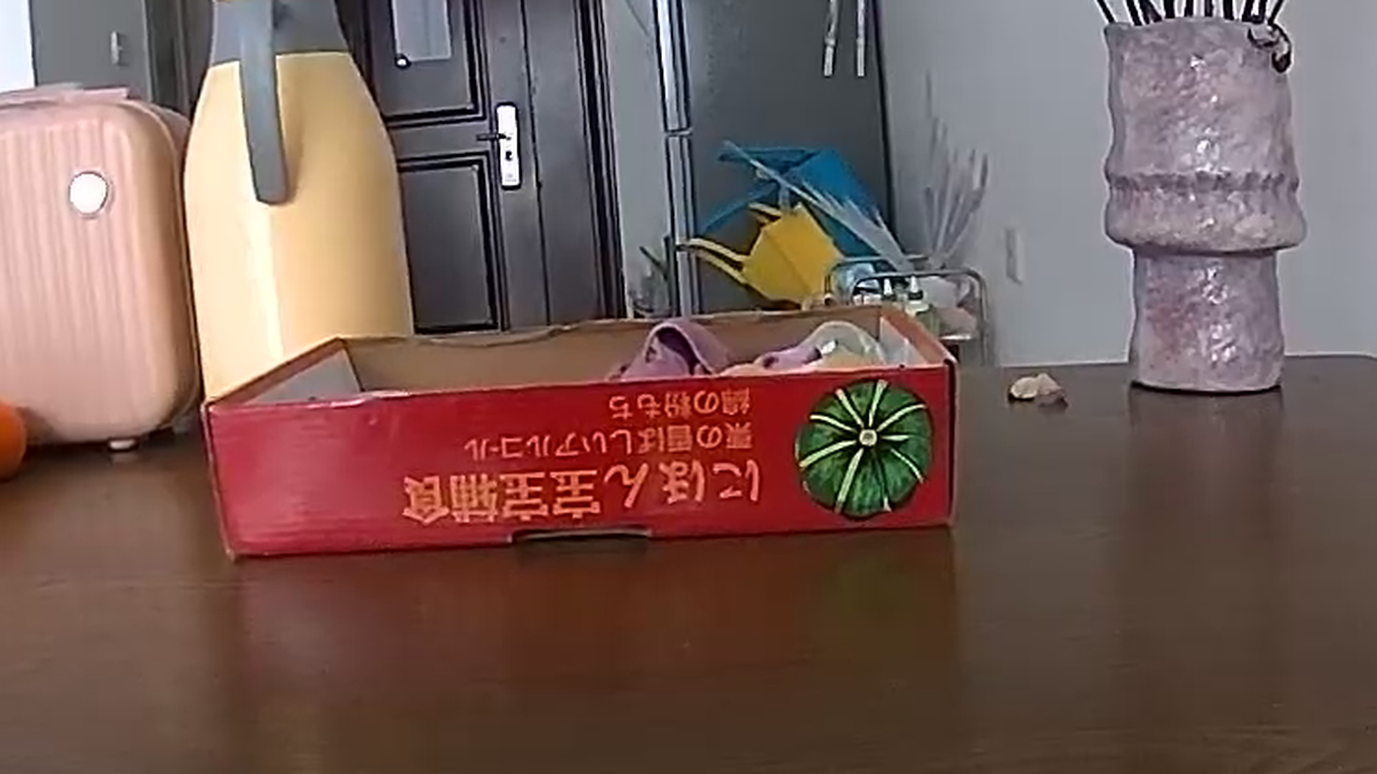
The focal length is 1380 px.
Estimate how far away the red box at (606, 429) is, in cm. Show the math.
Physical span ≈ 32.2 cm
Edges: (211, 446), (951, 415)
Apparent span = sqrt((951 - 211)^2 + (446 - 415)^2) = 741 px
Depth = focal length * physical span / apparent span = 1380 * 32.2 / 741 = 60.0 cm
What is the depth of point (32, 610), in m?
0.56
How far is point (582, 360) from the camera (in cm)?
79.5
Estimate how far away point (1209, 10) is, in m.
0.75
